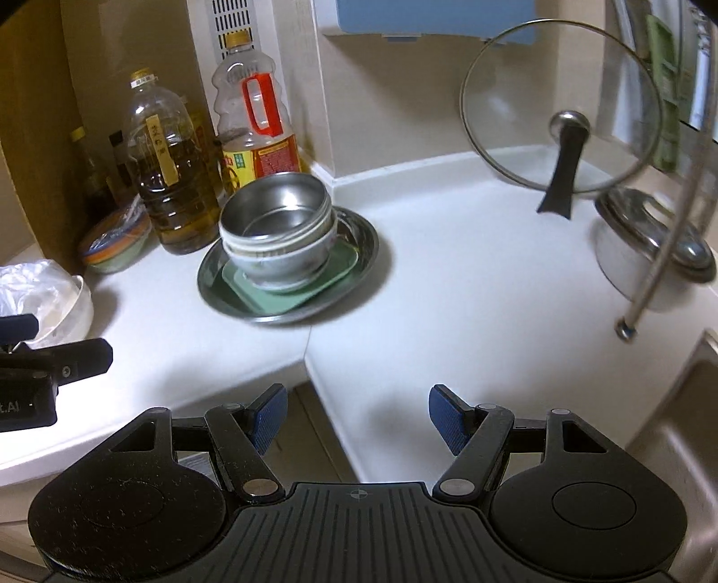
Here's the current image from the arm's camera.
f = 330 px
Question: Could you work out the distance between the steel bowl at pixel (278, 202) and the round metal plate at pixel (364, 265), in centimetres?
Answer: 12.1 centimetres

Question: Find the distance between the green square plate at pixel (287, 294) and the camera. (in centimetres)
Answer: 31.9 centimetres

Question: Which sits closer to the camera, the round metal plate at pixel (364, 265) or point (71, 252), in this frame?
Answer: The round metal plate at pixel (364, 265)

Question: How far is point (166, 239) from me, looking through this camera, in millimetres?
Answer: 419 millimetres

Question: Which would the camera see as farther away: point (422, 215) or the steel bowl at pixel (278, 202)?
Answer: Point (422, 215)

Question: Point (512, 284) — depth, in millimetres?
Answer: 313 millimetres

